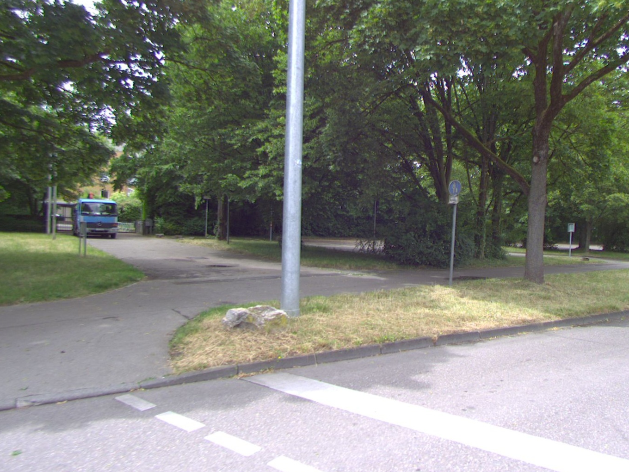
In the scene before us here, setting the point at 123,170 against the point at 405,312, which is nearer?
the point at 405,312

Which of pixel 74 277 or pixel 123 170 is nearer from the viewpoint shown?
pixel 74 277

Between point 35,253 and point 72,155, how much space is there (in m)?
3.40

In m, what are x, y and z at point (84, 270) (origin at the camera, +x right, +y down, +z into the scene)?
(-5.78, 0.83, 12.13)

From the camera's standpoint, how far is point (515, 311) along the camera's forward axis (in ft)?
27.3

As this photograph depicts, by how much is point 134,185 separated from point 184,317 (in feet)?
137

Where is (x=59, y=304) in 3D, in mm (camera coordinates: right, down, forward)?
(-4410, 1142, 8363)

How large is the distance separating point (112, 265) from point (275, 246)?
12.6 m

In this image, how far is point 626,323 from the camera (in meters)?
8.28

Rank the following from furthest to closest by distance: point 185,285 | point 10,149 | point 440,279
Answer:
1. point 10,149
2. point 440,279
3. point 185,285

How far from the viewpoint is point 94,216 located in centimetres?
3061

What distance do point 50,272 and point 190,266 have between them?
4.13 metres

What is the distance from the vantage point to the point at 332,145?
14.2m

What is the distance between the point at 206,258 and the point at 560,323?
43.5 ft

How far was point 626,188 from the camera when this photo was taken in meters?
34.4

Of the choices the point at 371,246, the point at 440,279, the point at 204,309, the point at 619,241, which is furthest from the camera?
the point at 619,241

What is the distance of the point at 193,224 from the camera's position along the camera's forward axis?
36.9m

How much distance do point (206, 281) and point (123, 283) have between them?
1.86 m

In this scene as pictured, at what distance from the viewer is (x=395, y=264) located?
18.1 m

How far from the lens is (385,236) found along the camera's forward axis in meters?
19.4

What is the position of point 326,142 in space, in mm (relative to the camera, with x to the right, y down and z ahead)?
(406, -2791, 14284)

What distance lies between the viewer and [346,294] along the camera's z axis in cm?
974

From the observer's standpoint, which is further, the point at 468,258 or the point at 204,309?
the point at 468,258
